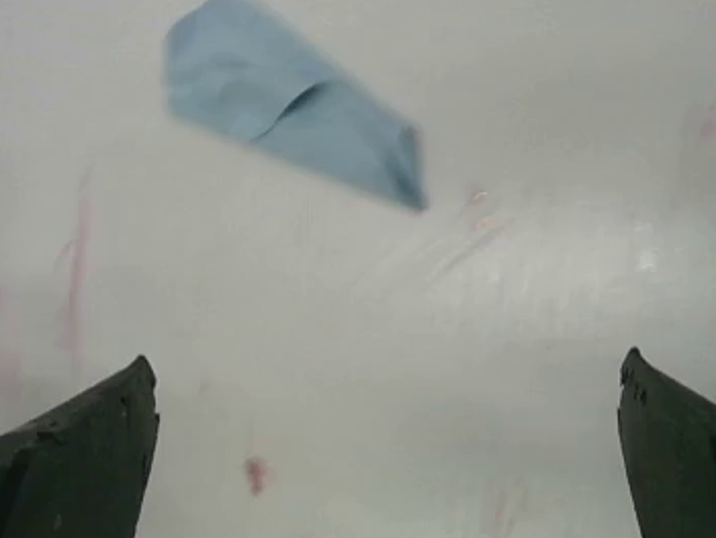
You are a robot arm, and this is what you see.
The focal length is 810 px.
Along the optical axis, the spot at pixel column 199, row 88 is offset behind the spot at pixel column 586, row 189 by 11.5 cm.
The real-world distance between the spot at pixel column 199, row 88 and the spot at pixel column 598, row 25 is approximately 19.2 cm.
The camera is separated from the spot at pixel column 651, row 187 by 25.2 cm.
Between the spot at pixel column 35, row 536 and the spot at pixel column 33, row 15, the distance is 44.0 cm.
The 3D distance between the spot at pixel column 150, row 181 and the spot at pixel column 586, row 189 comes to 22.6 cm.
